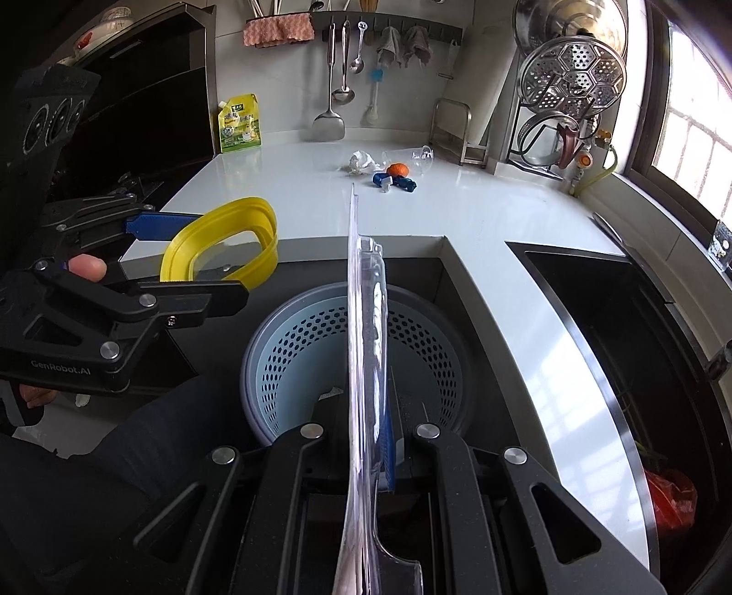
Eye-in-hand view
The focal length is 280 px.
Say whether pixel <158, 439> is located less than 60 centimetres from the camera that shot this. Answer yes or no. Answer: yes
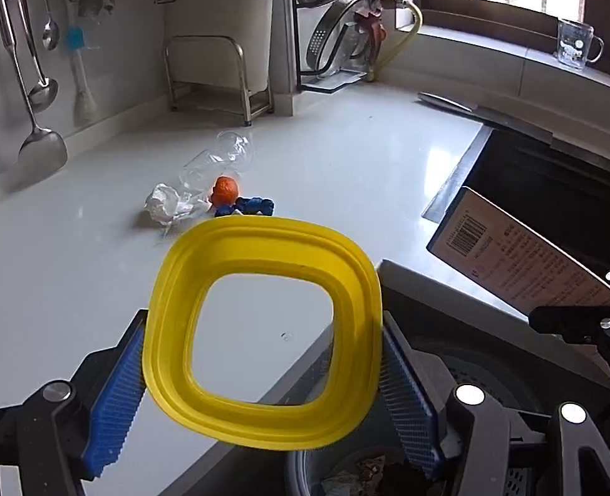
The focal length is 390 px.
Say whether pixel <568, 352> is located less than 20 centimetres from the camera that shot this. Answer yes or no. Answer: no
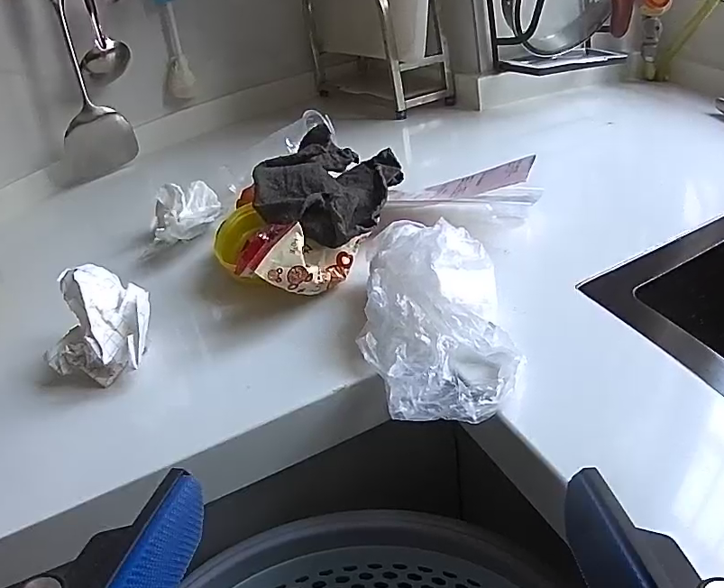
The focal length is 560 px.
Say whether pixel <339, 521> is located less than 70 centimetres from the camera that shot this. Answer yes or no. Answer: yes
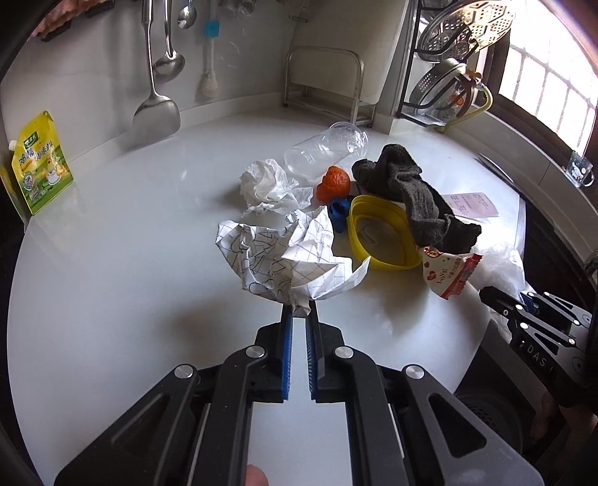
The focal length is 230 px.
Say whether pixel <311, 133> is located less than 83 centimetres from the camera that shot this. Answer yes or no. Answer: yes
